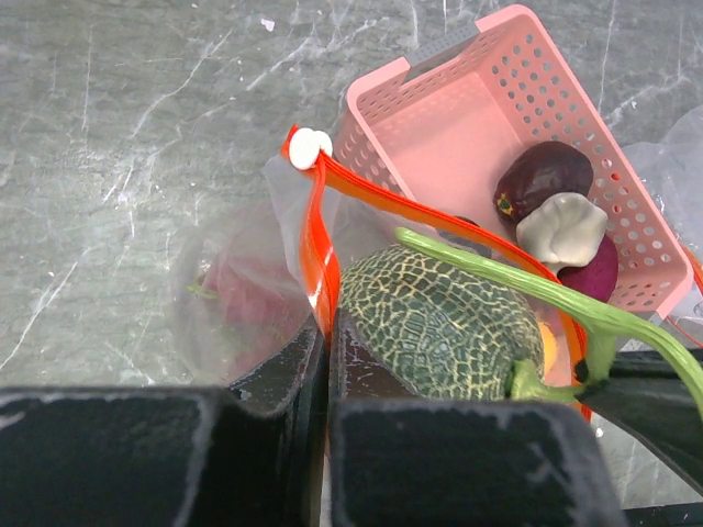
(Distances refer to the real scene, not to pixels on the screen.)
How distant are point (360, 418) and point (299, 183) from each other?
0.140m

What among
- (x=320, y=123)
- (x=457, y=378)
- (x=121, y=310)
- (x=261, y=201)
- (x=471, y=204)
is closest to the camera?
(x=457, y=378)

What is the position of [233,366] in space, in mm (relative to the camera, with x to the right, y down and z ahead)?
(-90, 77, 331)

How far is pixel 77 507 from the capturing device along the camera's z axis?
0.111 ft

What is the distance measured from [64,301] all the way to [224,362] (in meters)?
0.121

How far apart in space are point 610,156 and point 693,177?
0.760ft

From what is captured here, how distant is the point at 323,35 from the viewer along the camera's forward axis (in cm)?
40.1

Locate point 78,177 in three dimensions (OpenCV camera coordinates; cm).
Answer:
(-20.4, -6.7, 31.9)

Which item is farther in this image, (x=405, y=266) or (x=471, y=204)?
(x=471, y=204)

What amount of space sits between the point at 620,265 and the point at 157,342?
16.84 inches

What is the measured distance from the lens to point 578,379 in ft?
0.510

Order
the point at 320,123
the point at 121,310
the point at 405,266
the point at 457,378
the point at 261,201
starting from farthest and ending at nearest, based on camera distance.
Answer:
the point at 320,123, the point at 261,201, the point at 121,310, the point at 405,266, the point at 457,378

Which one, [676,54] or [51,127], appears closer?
[51,127]

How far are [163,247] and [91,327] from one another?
76 mm

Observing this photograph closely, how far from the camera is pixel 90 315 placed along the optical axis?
307 millimetres

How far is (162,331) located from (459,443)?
0.324 meters

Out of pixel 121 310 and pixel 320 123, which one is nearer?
pixel 121 310

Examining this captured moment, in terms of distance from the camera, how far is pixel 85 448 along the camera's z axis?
0.035 metres

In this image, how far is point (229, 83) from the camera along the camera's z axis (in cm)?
36.6

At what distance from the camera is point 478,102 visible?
0.440 metres

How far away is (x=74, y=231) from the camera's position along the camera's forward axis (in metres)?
0.312

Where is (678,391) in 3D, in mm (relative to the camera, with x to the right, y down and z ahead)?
(106, 40, 137)

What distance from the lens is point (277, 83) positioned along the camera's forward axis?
1.245 ft
